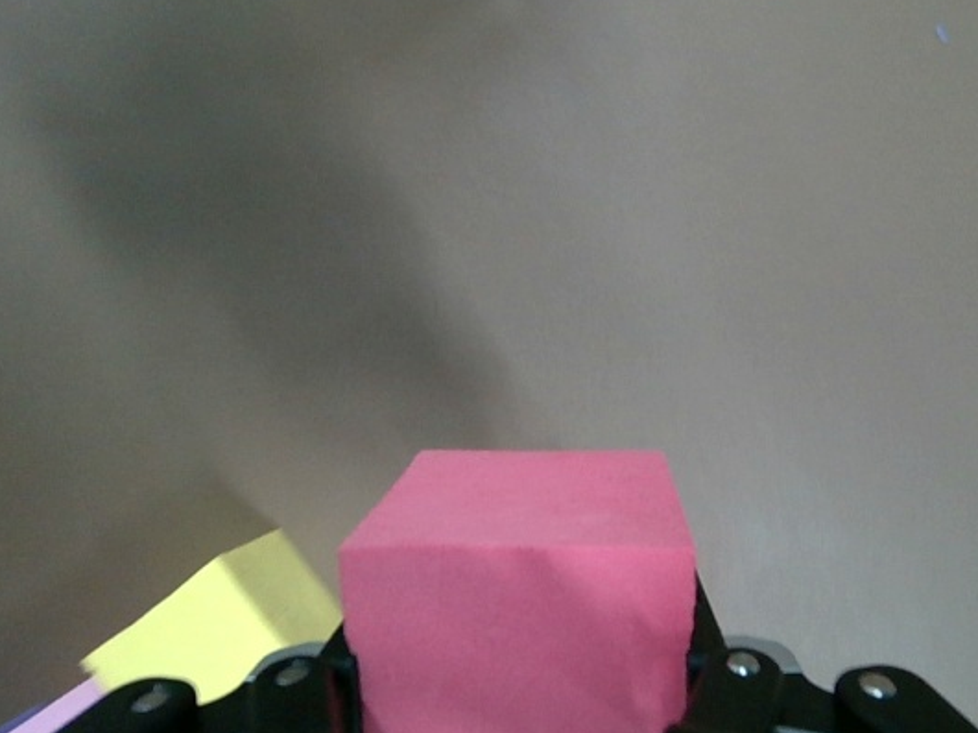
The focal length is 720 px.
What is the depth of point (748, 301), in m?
0.334
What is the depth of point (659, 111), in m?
0.339
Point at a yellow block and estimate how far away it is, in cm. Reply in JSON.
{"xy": [257, 602], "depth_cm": 26.6}
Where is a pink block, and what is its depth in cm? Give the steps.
Location: (519, 584)
Opposite edges: (344, 612), (692, 612)
Span in pixels = 692 - 344 = 348 px
Actual span ≈ 5.8 cm
Depth = focal length * actual span / span in pixels = 720 * 5.8 / 348 = 12.0 cm
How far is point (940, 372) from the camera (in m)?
0.334
